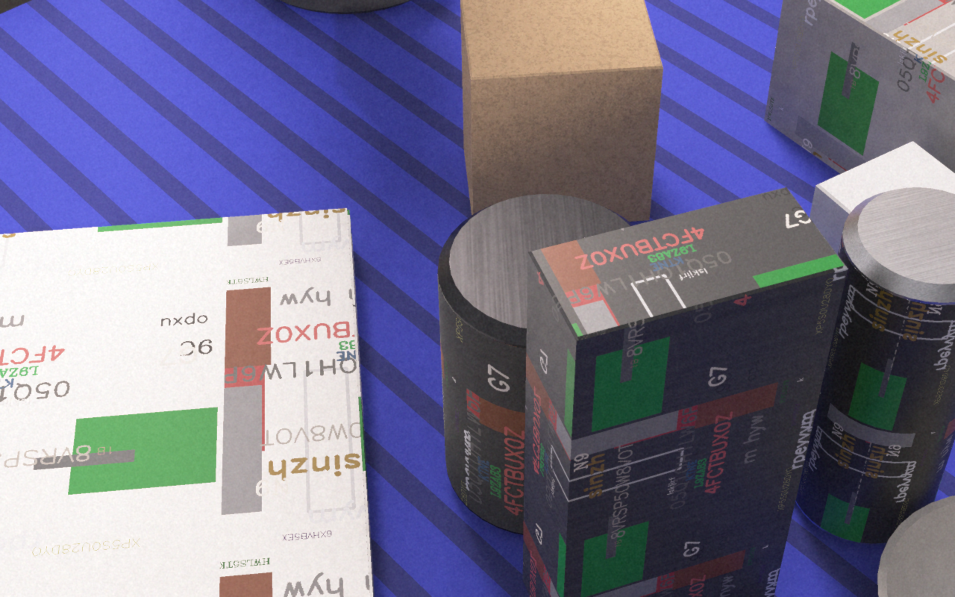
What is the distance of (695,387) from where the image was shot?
439 millimetres

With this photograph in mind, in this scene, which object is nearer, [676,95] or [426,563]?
[426,563]

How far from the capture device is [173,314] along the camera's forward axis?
61.4cm

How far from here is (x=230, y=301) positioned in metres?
0.619

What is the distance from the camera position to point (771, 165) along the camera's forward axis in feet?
2.326

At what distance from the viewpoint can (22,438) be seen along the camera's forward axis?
0.569 m

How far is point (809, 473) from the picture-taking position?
0.548m

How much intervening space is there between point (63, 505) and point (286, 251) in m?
0.149

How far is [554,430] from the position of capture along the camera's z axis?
451 millimetres

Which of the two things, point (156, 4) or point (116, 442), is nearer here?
point (116, 442)

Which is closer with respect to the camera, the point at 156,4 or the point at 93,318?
the point at 93,318

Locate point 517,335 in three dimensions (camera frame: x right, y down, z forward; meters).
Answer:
(0.013, 0.012, 0.486)

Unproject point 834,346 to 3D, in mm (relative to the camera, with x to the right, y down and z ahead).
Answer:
(119, 16, 503)

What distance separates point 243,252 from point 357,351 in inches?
3.00

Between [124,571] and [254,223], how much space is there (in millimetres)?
181

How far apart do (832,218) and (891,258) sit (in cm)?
14.9

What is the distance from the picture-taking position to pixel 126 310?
61.6 cm
